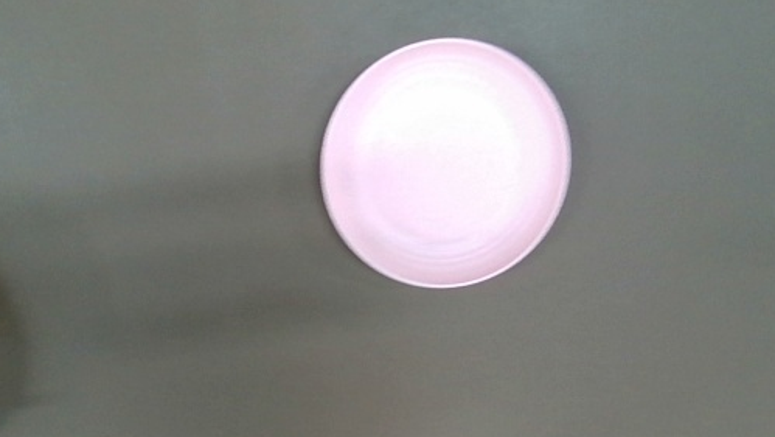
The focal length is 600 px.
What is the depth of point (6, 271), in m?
0.53
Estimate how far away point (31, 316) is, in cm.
54.2
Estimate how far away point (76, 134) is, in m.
0.49
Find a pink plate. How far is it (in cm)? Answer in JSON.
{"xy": [446, 148], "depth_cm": 48.8}
